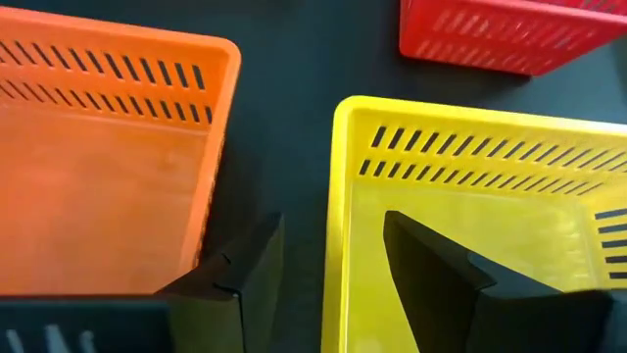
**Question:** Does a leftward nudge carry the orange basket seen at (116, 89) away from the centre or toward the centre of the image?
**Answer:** away from the centre

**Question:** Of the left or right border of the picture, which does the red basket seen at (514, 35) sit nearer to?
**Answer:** right

